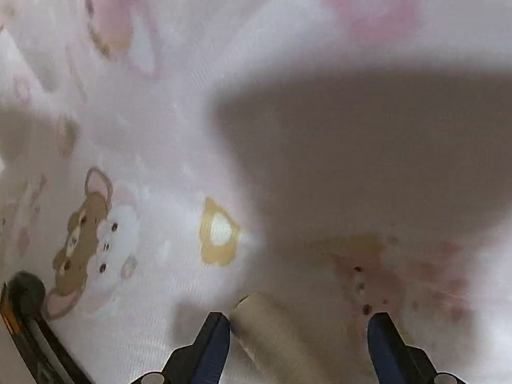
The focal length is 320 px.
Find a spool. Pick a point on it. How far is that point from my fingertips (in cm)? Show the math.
Where the fingertips would meet: pixel (300, 325), depth: about 12.9 cm
Spool: pixel (268, 332), depth: about 12.2 cm
Forward = object depth - fingertip depth = 12.2 - 12.9 = -0.7 cm
Right of the fingertips: about -1.3 cm
Down from the fingertips: about 0.1 cm
Straight-line distance = sqrt(forward^2 + right^2 + down^2) = sqrt((-0.7)^2 + (-1.3)^2 + 0.1^2) = 1.5 cm
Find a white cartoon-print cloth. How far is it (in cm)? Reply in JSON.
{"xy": [435, 108], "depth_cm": 5.6}
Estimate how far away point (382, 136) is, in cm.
6.7
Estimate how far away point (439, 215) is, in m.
0.08
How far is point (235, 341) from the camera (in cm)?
13.2
